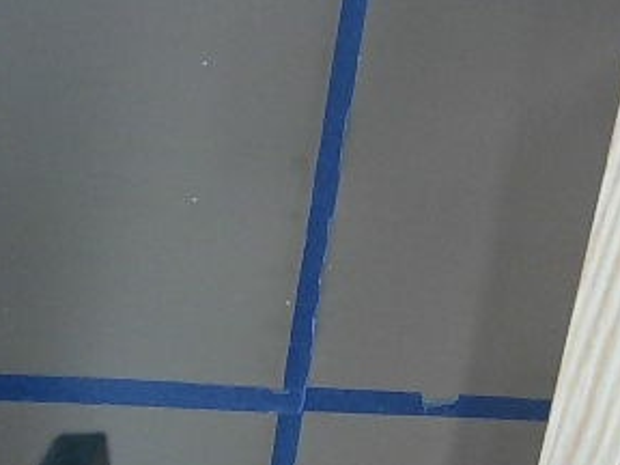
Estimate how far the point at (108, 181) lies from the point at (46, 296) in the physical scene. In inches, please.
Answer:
Close to 1.8 in.
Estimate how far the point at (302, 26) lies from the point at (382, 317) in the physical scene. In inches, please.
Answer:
Close to 4.5 in.
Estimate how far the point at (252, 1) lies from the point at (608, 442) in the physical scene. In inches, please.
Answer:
Close to 7.7 in.
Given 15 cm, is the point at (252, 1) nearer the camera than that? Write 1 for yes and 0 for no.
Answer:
0
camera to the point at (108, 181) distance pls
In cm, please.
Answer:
Somewhere near 35.1 cm.
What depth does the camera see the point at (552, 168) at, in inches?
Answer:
The point at (552, 168) sits about 15.6 in away.
